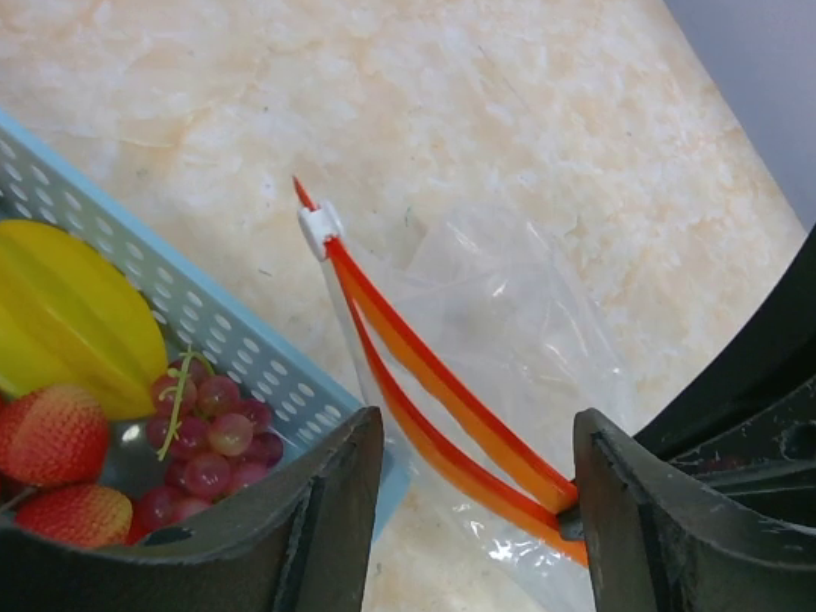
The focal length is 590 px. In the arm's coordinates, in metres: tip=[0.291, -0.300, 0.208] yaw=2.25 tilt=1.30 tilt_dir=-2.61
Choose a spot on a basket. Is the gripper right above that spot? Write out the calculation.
Basket: at (32, 184)
Going straight down, the gripper lands at: (433, 448)
Offset right in the image ≈ -0.143 m
Offset up in the image ≈ 0.113 m
Image right, in the arm's axes = (cos(yaw), sin(yaw)) = (cos(2.25), sin(2.25)) = (-0.628, 0.778)
Image up, in the arm's axes = (-sin(yaw), cos(yaw)) = (-0.778, -0.628)
Move = offset right · image right + offset up · image up = -0.143 · (-0.628, 0.778) + 0.113 · (-0.778, -0.628) = (0.002, -0.182) m
Goal = tip + move = (0.291, -0.300) + (0.002, -0.182) = (0.293, -0.482) m
Length of the move = √(0.002² + (-0.182)²) = 0.182 m
Lined up (within 0.02 m)? 0.182 ≥ 0.02, so no
